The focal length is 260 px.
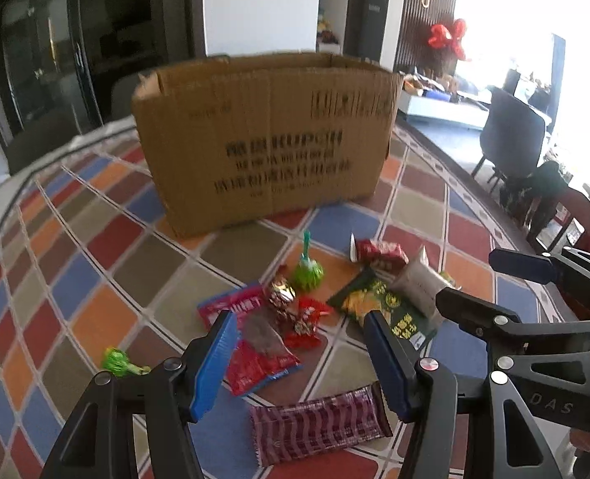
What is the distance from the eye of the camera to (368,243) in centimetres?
22.6

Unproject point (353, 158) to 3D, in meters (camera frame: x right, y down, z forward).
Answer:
(0.057, -0.080, 0.238)

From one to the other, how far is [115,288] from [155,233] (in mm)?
77

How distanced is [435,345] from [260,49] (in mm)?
1448

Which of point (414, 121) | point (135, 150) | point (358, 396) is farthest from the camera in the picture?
point (414, 121)

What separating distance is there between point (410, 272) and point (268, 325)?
0.120 meters

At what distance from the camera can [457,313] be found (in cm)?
11.0

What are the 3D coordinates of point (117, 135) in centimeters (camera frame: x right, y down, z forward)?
(-41.2, -24.6, 45.0)

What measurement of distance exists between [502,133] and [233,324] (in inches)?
58.04

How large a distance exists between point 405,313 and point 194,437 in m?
0.191

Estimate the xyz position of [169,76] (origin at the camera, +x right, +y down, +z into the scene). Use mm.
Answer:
(-147, -192, 227)

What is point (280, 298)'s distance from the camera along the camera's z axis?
192 millimetres

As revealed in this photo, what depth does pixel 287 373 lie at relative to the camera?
0.165 meters

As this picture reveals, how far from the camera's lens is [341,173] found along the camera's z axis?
248 mm

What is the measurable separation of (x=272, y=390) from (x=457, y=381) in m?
0.136

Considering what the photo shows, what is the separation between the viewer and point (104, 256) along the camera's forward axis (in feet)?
0.755

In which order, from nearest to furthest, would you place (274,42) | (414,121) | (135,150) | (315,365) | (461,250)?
(315,365), (461,250), (135,150), (274,42), (414,121)

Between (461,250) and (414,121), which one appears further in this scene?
(414,121)

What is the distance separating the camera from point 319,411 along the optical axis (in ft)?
0.468

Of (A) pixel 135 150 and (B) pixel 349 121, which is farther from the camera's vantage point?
(A) pixel 135 150

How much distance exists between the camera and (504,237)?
266 mm

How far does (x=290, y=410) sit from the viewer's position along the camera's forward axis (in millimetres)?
144
